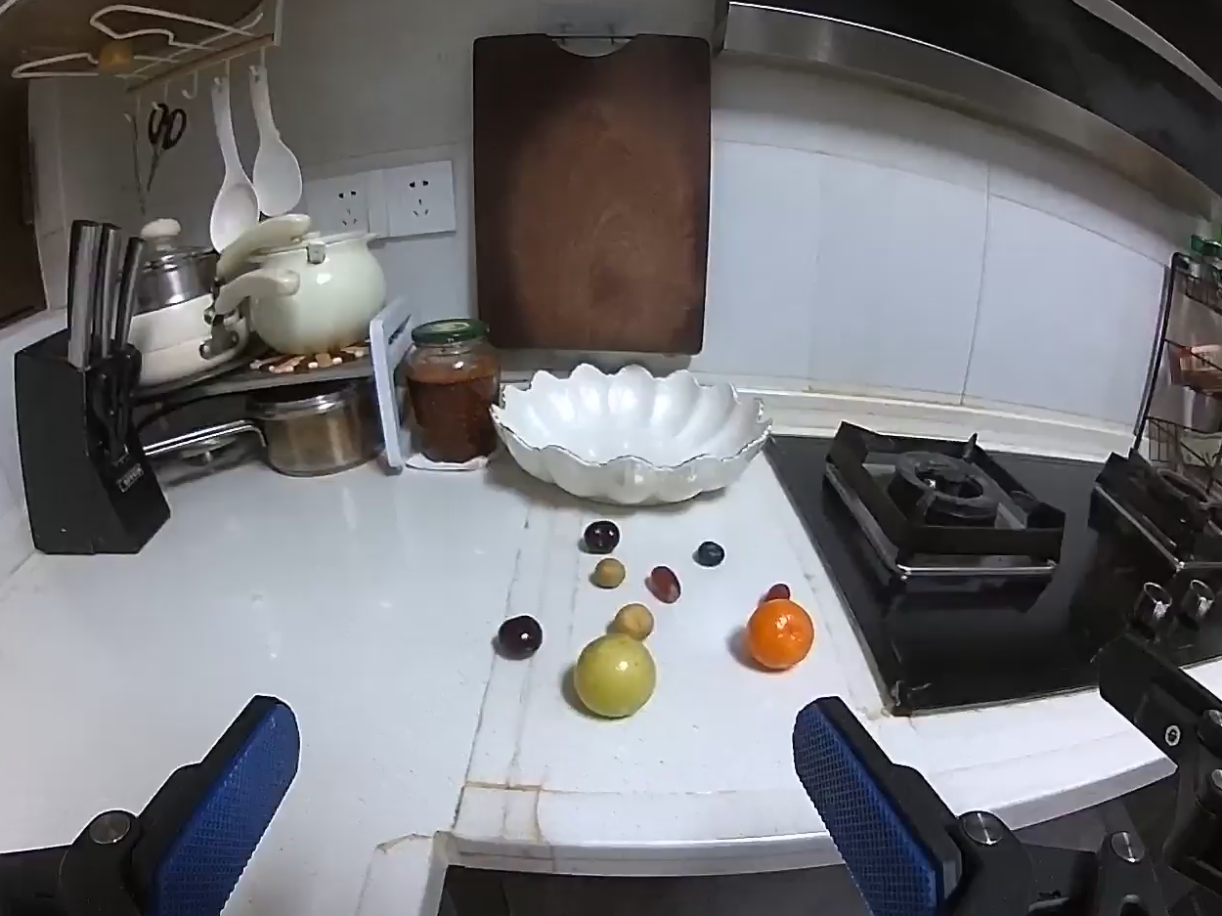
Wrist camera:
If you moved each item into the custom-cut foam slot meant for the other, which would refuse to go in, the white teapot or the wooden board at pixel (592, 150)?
The wooden board.

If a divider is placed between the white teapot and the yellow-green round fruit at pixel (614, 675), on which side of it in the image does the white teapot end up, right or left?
Left.

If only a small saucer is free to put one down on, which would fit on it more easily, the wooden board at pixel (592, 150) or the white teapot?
The white teapot.

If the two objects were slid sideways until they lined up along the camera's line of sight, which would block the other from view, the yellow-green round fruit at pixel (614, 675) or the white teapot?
The yellow-green round fruit.

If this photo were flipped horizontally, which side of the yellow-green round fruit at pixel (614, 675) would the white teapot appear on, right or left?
Right.

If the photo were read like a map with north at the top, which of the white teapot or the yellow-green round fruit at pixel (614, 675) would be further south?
The yellow-green round fruit.

